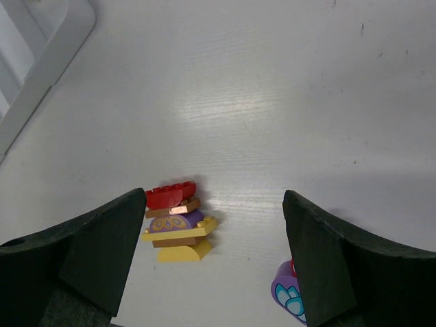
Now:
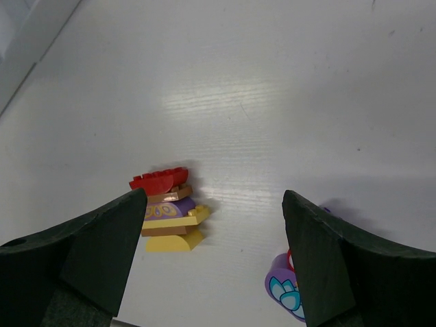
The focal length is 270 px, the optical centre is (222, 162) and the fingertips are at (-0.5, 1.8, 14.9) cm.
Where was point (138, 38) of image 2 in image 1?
[146, 61]
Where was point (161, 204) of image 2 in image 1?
[171, 217]
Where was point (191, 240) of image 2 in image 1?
[200, 250]
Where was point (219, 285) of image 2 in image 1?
[227, 292]
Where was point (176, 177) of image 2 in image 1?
[185, 190]
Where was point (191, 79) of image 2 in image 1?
[197, 99]
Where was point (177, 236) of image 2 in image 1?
[187, 247]
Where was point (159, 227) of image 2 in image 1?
[170, 238]
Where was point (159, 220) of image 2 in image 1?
[169, 232]
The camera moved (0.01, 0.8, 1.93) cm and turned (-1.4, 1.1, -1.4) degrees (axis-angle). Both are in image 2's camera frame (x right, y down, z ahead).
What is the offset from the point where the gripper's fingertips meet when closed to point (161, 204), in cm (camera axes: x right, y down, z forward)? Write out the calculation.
Match in image 1: (171, 217)
Lens distortion: small
Without the rotation = (171, 217) rotated by (1.4, -1.1, 1.4) degrees = (165, 209)
Shift in y = 209 - 204 = 5 px, too small to triangulate
Estimated depth ≈ 29.6 cm
Right of the camera = (x - centre x) · depth / focal length = (161 - 222) · 29.6 / 270 = -6.7 cm
Down from the camera = (y - centre y) · depth / focal length = (204 - 162) · 29.6 / 270 = 4.6 cm
From the fingertips = (right, down, depth) - fingertips = (-6.7, 4.6, 29.6) - (-0.5, 1.8, 14.9) = (-6.2, 2.8, 14.7) cm
Would closing now pinch that exact spot? no
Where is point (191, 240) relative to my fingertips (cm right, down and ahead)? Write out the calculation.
Match in image 1: (200, 250)
Lens distortion: small
Without the rotation = (200, 250) rotated by (1.4, -1.1, 1.4) degrees = (193, 242)
Shift in x = 193 - 191 = 2 px, too small to triangulate
Estimated depth ≈ 29.8 cm
Right of the camera = (x - centre x) · depth / focal length = (191 - 222) · 29.8 / 270 = -3.4 cm
Down from the camera = (y - centre y) · depth / focal length = (240 - 162) · 29.8 / 270 = 8.6 cm
From the fingertips = (right, down, depth) - fingertips = (-3.4, 8.6, 29.8) - (-0.5, 1.8, 14.9) = (-2.9, 6.8, 14.9) cm
Would closing now pinch that exact spot? no
